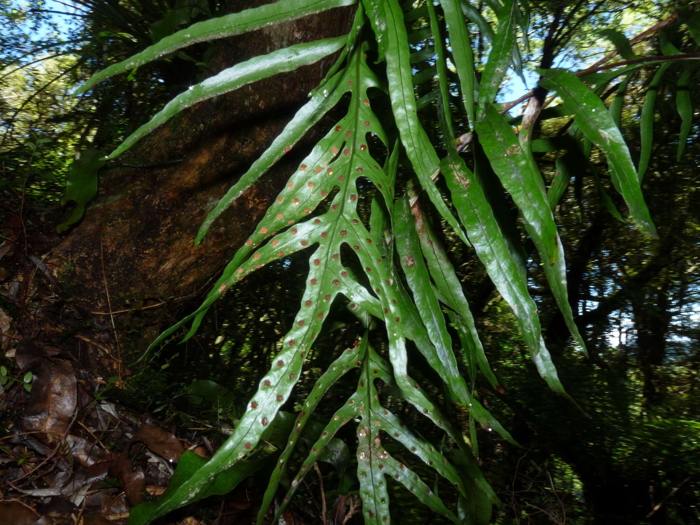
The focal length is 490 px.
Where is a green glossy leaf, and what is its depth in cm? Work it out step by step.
Position in the image: (528, 203)
Endpoints: (488, 106), (585, 350)
Size in pixels = √((585 - 488)² + (350 - 106)²) = 263 px
True size ≈ 17.3 cm
Distance from the camera = focal length × true size / size in pixels = 490 × 17.3 / 263 = 32.2 cm
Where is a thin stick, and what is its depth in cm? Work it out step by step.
Position in the image: (109, 301)
Endpoints: (99, 227), (120, 378)
Size in pixels = √((120 - 99)² + (378 - 227)²) = 152 px
True size ≈ 18.5 cm
Distance from the camera = focal length × true size / size in pixels = 490 × 18.5 / 152 = 59.6 cm
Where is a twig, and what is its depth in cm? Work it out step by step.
Position in the image: (605, 59)
Endpoints: (501, 112), (677, 17)
Size in pixels = √((677 - 501)² + (112 - 17)²) = 200 px
True size ≈ 17.1 cm
Distance from the camera = focal length × true size / size in pixels = 490 × 17.1 / 200 = 41.9 cm
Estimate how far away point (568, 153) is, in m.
0.475
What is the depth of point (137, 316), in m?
0.613
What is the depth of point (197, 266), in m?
0.632
